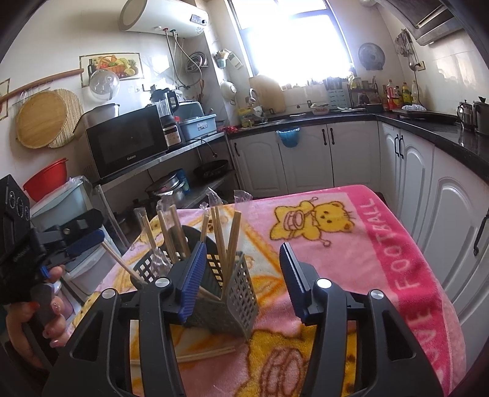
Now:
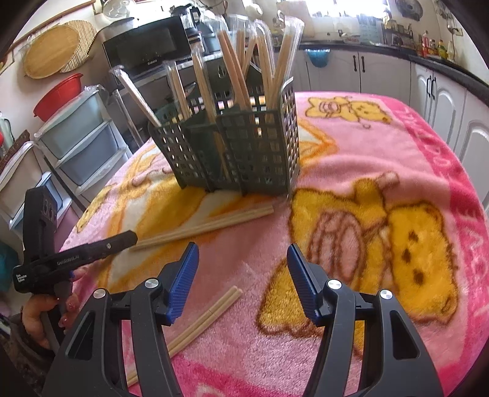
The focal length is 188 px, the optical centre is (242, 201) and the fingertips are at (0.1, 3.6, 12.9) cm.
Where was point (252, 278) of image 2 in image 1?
[222, 394]
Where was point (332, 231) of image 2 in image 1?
[279, 364]
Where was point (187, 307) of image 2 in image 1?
out of view
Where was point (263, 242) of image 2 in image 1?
[228, 372]
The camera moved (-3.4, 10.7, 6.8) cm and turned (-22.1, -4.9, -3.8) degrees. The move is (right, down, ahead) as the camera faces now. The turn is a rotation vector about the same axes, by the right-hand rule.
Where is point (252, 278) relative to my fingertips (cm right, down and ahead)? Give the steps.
In image 1: (222, 394)
Lens distortion: too large to triangulate
Depth by eye ~ 15.6 cm
Right of the camera ~ 0.9 cm
Down from the camera ~ 6.8 cm
Offset = (right, down, depth) - fingertips = (0.9, 6.8, 15.6) - (0.1, 3.6, 12.9) = (0.8, 3.2, 2.7) cm
If I closed now, would that point be between the fingertips? no
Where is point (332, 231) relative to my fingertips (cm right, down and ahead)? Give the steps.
In image 1: (279, 364)
Lens distortion: large, but it mostly cancels out here
With the camera's turn undone = (279, 364) rotated by (22.1, 4.9, 3.8) degrees = (280, 269)
Disparity in x = 280 - 332 = -52 px
Pixels from centre = 280 - 242 = 38 px
Depth = (focal length * move right - pixels from centre * move ahead) / disparity = (188 * (-3.4) - 38 * 6.8) / (-52) = (-639.2 - 258.4) / (-52) = -897.6 / (-52) = 17.3 cm
Right of the camera ~ 9.1 cm
Down from the camera ~ 3.0 cm
Offset = (right, down, depth) - fingertips = (9.1, 3.0, 17.3) - (0.1, 3.6, 12.9) = (9.0, -0.6, 4.4) cm
If I closed now, would that point be between the fingertips? no
